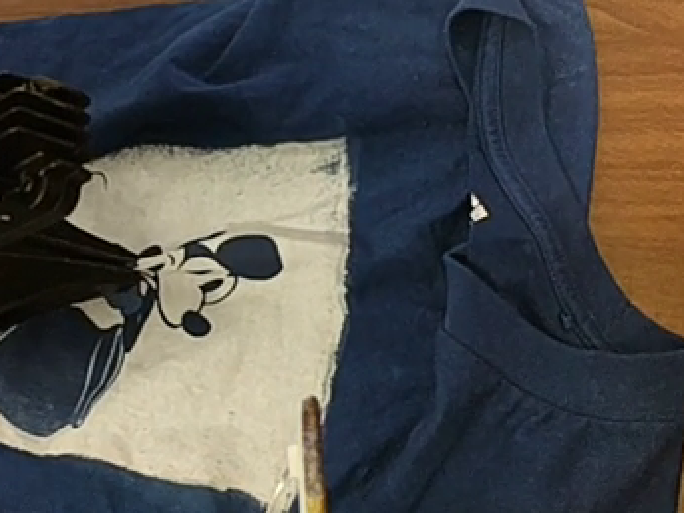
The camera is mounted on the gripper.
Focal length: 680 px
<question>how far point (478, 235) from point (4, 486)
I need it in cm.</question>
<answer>21 cm.</answer>
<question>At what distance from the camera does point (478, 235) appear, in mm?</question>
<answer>225 mm.</answer>
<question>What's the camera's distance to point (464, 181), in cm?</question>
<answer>26 cm.</answer>
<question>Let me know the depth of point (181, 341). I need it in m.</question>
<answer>0.26 m.</answer>
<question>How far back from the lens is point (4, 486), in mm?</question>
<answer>242 mm.</answer>
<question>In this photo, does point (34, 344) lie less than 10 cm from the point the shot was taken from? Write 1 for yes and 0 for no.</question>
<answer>0</answer>
